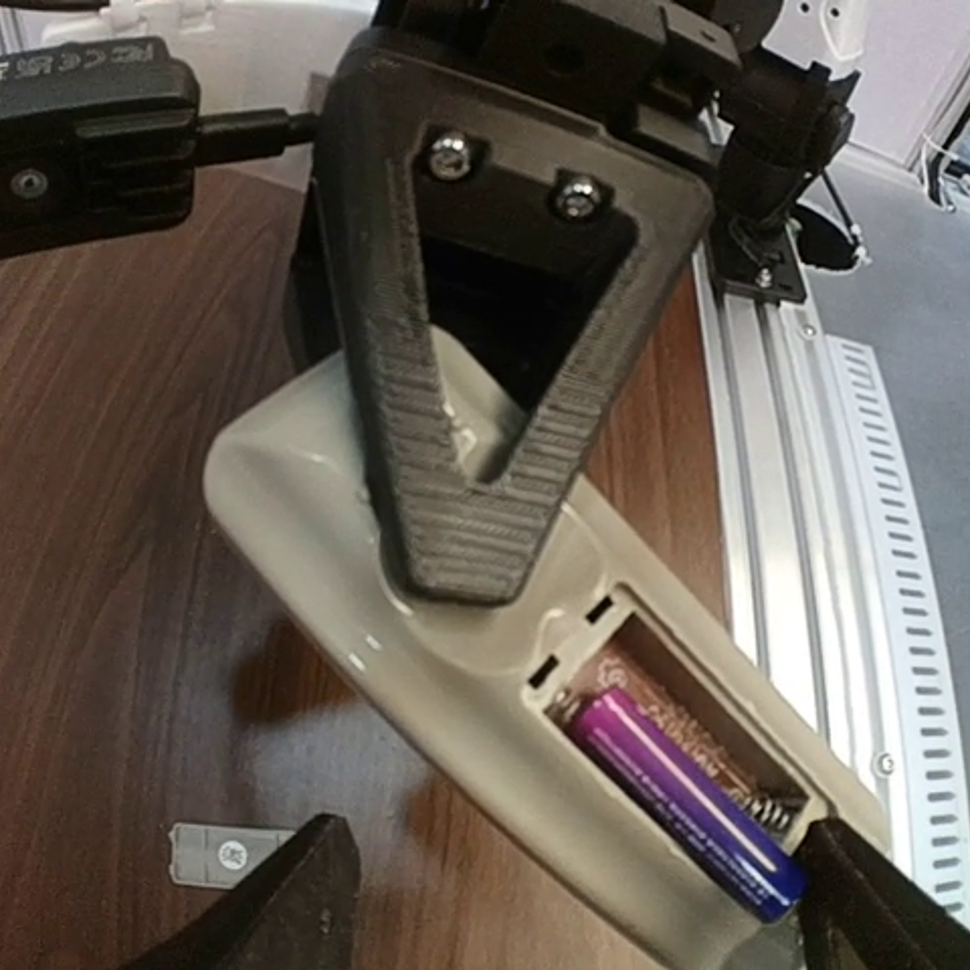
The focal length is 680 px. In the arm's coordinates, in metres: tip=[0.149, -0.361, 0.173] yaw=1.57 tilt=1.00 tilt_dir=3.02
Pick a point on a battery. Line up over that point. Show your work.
Battery: pixel (609, 728)
Spot straight below the gripper: (578, 858)
Error right in the picture: about 0.002 m
Error up in the picture: about 0.018 m
Picture right, in the arm's axes = (cos(yaw), sin(yaw)) = (cos(1.57), sin(1.57)) = (0.001, 1.000)
Picture up, in the arm's axes = (-sin(yaw), cos(yaw)) = (-1.000, 0.001)
Move = error right * picture right + error up * picture up = 0.002 * (0.001, 1.000) + 0.018 * (-1.000, 0.001) = (-0.018, 0.002) m
Goal = tip + move = (0.149, -0.361) + (-0.018, 0.002) = (0.131, -0.359) m
Distance to move = sqrt((-0.018)^2 + 0.002^2) = 0.018 m
Lined up before moving (within 0.02 m)? 0.018 < 0.02, so yes
